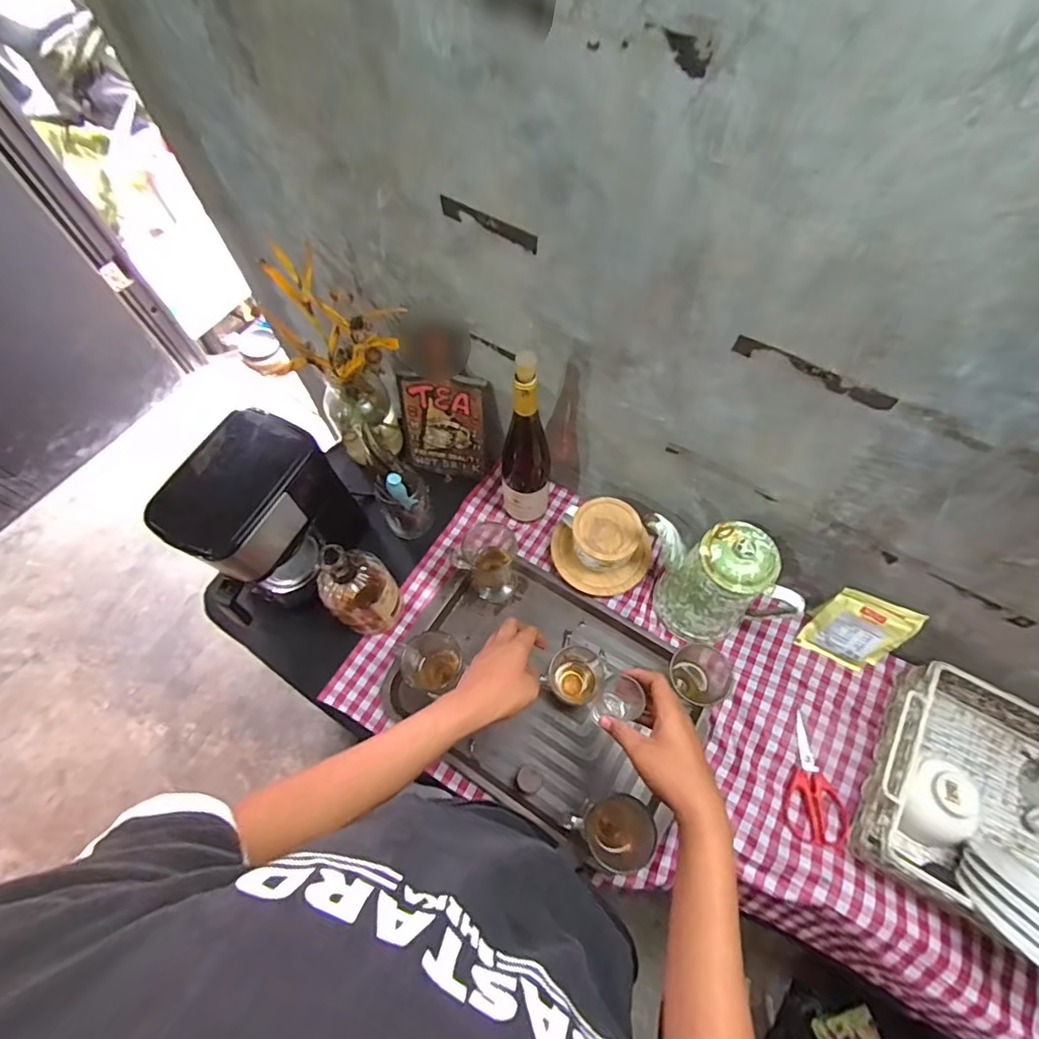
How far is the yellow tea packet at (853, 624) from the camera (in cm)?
71.1
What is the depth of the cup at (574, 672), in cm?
73.7
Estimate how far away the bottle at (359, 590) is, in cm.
72.8
